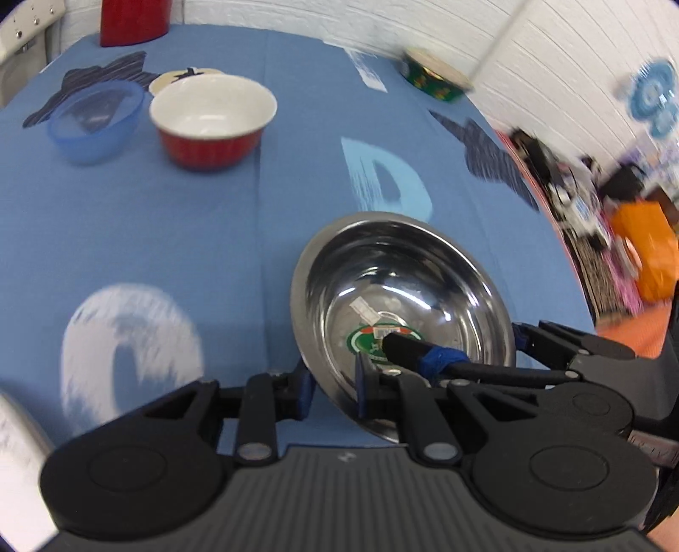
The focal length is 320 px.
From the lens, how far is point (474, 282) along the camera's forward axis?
0.203 meters

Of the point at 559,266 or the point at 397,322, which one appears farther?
the point at 559,266

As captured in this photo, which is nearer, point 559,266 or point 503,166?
point 559,266

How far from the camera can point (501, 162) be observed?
0.483 metres

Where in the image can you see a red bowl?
[208,144]

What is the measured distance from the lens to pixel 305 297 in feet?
0.479

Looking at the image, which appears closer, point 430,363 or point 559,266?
point 430,363

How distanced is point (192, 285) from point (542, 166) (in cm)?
88.8

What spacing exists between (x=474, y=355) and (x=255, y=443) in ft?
0.556

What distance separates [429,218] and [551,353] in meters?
0.193

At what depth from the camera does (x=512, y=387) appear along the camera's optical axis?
0.380ft

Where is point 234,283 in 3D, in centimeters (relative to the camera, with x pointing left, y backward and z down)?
(8.0, -21.0, 0.1)

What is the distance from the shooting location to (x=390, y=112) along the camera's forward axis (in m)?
0.418

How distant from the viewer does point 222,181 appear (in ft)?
0.812

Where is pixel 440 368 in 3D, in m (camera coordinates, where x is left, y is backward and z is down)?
(-0.044, -0.147, 0.042)

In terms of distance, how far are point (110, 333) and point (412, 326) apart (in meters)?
0.201

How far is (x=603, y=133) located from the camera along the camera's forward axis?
78.4 cm

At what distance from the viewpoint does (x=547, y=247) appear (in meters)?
0.403

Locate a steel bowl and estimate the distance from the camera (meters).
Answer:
[402,288], 0.218 meters

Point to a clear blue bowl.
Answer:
(93, 127)
